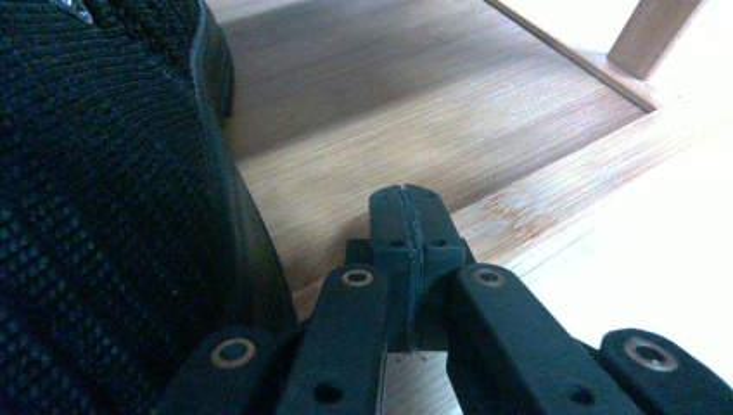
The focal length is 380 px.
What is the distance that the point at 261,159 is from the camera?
0.453 feet

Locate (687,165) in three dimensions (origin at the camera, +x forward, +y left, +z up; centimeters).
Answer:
(14.0, -12.2, 1.6)

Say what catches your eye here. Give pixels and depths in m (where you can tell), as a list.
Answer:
- black knit shoe [106, 215]
- bottom shelf [450, 113]: 0.153 m

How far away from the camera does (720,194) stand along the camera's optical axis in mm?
134

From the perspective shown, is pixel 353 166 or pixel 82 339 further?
pixel 353 166

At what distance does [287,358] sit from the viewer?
60mm

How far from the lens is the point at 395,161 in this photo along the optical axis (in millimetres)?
138

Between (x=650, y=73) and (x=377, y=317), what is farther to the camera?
(x=650, y=73)

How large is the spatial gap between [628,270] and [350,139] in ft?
0.337

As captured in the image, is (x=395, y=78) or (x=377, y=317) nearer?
(x=377, y=317)

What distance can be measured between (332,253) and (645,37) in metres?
0.152

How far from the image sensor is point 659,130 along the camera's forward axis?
14.2cm

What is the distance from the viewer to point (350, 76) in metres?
0.165

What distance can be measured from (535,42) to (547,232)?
112 millimetres

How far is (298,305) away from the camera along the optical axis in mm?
92

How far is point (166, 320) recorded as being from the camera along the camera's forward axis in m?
0.074

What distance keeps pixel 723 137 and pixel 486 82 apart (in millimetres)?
97

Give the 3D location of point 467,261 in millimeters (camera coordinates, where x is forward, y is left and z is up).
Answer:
(83, -23, -12)
